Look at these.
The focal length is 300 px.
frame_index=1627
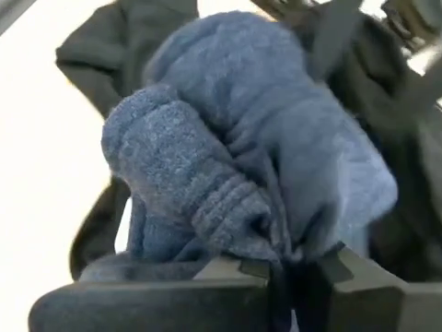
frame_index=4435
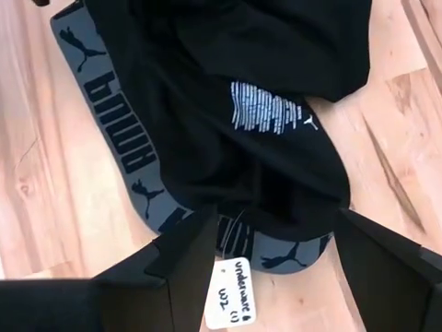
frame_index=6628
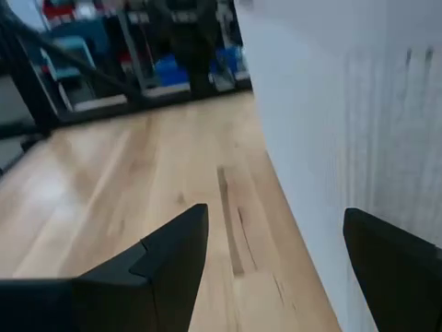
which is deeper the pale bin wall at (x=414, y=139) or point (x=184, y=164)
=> Point (x=184, y=164)
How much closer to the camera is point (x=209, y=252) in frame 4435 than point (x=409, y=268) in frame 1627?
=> 14.3 cm
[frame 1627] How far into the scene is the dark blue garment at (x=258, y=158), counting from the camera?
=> 7.6 cm
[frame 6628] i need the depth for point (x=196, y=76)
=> 69.6 cm
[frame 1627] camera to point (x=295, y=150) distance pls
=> 7.4 cm
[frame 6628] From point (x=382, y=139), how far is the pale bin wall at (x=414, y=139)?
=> 1.0 cm
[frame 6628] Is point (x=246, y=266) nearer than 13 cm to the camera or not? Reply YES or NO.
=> NO
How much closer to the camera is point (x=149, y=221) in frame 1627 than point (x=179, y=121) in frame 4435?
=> 12.4 cm
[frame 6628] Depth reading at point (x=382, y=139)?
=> 9.0 cm
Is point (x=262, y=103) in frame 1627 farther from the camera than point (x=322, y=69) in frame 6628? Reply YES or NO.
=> NO
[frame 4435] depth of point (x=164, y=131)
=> 21.9 cm
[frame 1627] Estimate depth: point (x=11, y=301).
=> 17.9 cm
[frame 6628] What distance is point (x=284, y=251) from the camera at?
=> 27.8 cm
